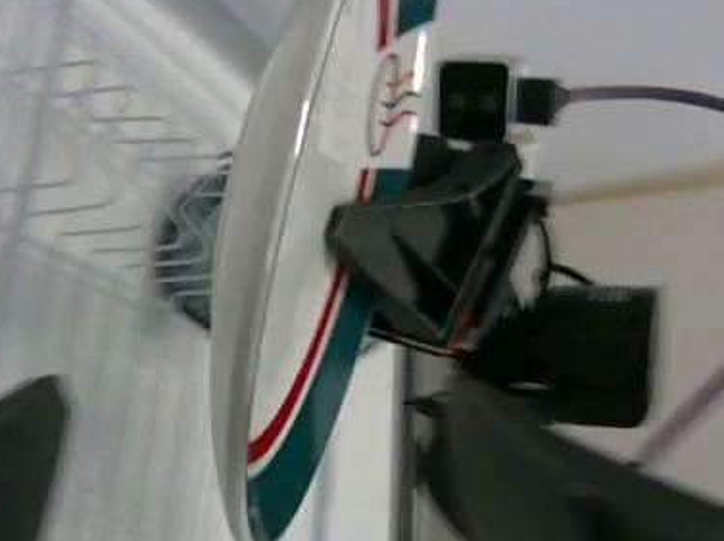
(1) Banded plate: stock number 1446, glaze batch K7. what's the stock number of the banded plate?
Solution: The banded plate's stock number is 1446.
(2) Ranking the small dark teal patterned plate at <189, 244> and the spot at <502, 18> by distance from the camera, which comes out farther?
Solution: spot at <502, 18>
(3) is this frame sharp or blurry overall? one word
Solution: Blurry
(4) Assess if the spot at <425, 332> is at a larger distance from the camera than the spot at <241, 87>. Reply YES or NO.
Solution: NO
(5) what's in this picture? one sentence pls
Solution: A black gripper is at the edge of a white plate with red and teal bands, with a wire rack in the background.
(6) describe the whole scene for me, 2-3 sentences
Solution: A white plate with red and teal bands stands edge-on in the middle of the view, with black gripper hardware and cables to its right. Behind it on the left is a pale wire rack with a dark teal round item among the wires. The surroundings are mostly white and pale grey, and the image is soft.
